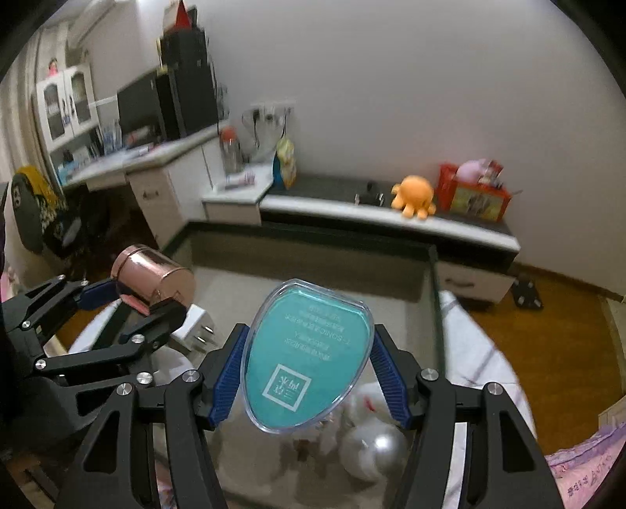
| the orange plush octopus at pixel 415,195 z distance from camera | 83.6 cm |
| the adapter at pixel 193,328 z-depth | 19.2 cm |
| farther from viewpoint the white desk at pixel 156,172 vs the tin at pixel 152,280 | The white desk |
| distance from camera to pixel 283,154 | 101.0 cm |
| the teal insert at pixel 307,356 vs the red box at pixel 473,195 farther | The red box |
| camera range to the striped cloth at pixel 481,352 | 17.6 cm |
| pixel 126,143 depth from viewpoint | 127.7 cm |
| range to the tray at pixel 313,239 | 23.7 cm |
